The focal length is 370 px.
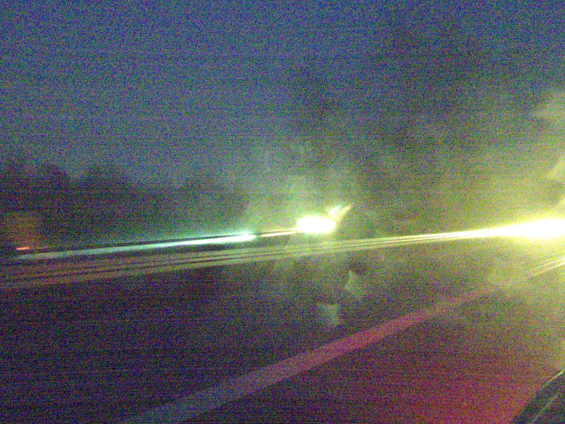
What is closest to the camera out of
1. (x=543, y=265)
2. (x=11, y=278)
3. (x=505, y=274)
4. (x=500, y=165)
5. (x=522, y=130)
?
(x=11, y=278)

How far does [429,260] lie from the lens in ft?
37.7

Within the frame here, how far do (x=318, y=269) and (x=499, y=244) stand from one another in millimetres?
12212

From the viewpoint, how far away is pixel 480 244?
17.0 m

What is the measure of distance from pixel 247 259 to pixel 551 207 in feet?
153

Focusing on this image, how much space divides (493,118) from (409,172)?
16259 millimetres

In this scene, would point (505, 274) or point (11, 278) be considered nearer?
point (11, 278)

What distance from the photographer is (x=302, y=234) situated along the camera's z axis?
3366cm

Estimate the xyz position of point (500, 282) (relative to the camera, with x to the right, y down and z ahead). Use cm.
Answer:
(460, 143, 818)

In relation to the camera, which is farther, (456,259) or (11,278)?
(456,259)

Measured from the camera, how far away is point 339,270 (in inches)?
368

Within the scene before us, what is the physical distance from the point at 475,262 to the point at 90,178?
54.3 m

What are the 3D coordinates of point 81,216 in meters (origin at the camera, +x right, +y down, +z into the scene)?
(-29.67, 0.56, 51.87)

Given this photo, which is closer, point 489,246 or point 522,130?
point 489,246

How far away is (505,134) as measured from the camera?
55799mm

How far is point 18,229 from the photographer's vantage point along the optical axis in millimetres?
27669

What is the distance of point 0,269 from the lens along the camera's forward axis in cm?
456

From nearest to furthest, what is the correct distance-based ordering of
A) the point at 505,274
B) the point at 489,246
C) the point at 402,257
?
the point at 505,274 → the point at 402,257 → the point at 489,246

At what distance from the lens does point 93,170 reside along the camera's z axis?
173ft

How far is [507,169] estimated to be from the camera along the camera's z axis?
1943 inches

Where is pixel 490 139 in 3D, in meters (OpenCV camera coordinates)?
(31.02, -10.52, 57.66)

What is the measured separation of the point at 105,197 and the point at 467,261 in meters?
55.1

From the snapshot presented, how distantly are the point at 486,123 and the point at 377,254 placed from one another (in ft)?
161
